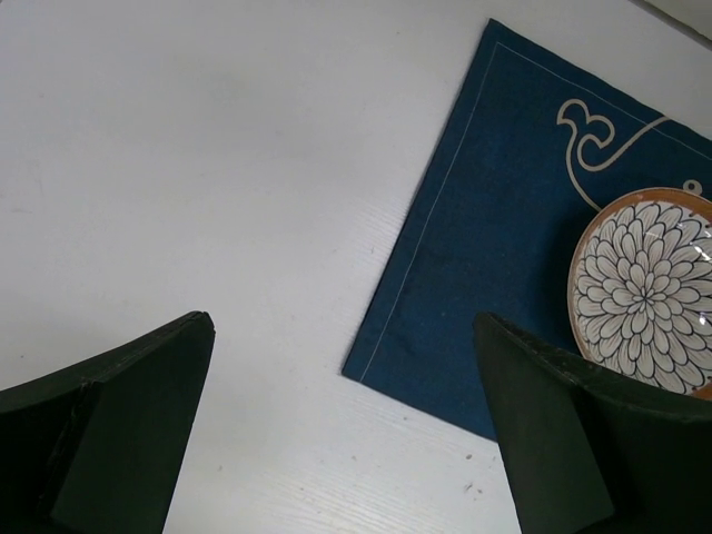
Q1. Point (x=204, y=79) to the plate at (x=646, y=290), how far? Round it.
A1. 46 centimetres

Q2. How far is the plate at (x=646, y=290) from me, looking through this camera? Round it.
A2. 42 centimetres

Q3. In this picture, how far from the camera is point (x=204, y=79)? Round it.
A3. 38 centimetres

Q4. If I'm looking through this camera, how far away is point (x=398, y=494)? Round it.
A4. 38 centimetres

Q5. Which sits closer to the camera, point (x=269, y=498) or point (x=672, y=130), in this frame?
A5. Point (x=269, y=498)

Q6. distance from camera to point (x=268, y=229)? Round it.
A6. 38 centimetres

